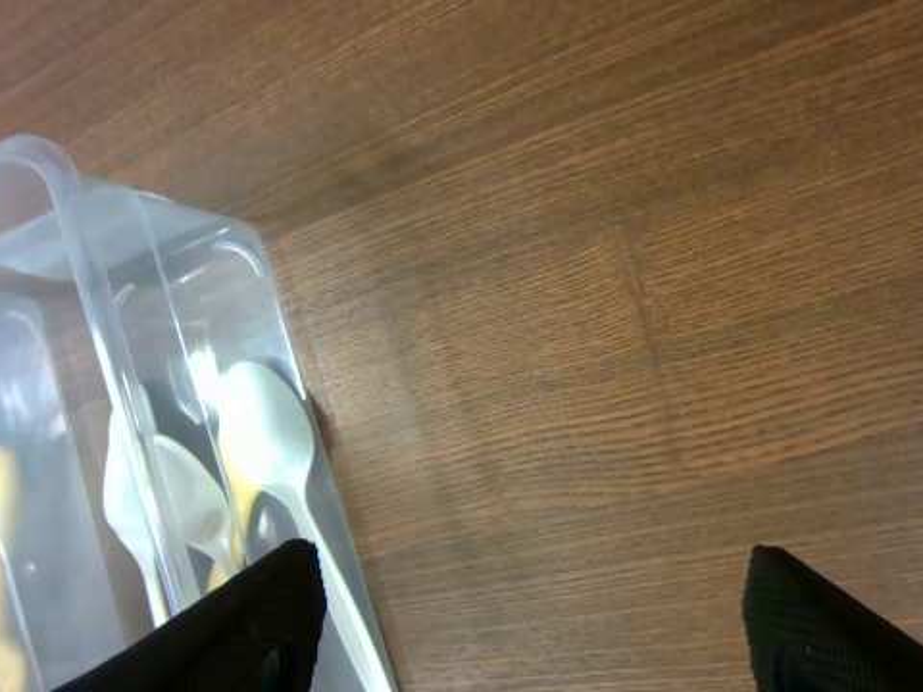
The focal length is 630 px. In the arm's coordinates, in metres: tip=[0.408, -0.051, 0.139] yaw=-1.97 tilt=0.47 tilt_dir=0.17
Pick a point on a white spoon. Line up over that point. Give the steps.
White spoon: at (199, 498)
Spot straight below the gripper: (639, 422)
Offset right in the image ≈ -0.200 m
Offset up in the image ≈ -0.043 m
Image right, in the arm's axes = (cos(yaw), sin(yaw)) = (cos(-1.97), sin(-1.97)) = (-0.389, -0.921)
Image up, in the arm's axes = (-sin(yaw), cos(yaw)) = (0.921, -0.389)
Move = offset right · image right + offset up · image up = -0.200 · (-0.389, -0.921) + (-0.043) · (0.921, -0.389) = (0.038, 0.201) m
Goal = tip + move = (0.408, -0.051) + (0.038, 0.201) = (0.446, 0.150) m
Distance to move = √(0.038² + 0.201²) = 0.205 m
Lined up to begin with (within 0.02 m)? 0.205 ≥ 0.02, so no
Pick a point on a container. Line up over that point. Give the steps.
Container: at (45, 327)
Spot straight below the gripper: (639, 422)
Offset right in the image ≈ -0.318 m
Offset up in the image ≈ 0.035 m
Image right, in the arm's axes = (cos(yaw), sin(yaw)) = (cos(-1.97), sin(-1.97)) = (-0.389, -0.921)
Image up, in the arm's axes = (-sin(yaw), cos(yaw)) = (0.921, -0.389)
Move = offset right · image right + offset up · image up = -0.318 · (-0.389, -0.921) + 0.035 · (0.921, -0.389) = (0.156, 0.279) m
Goal = tip + move = (0.408, -0.051) + (0.156, 0.279) = (0.564, 0.228) m
Distance to move = √(0.156² + 0.279²) = 0.320 m
Lined up to begin with (within 0.02 m)? 0.320 ≥ 0.02, so no
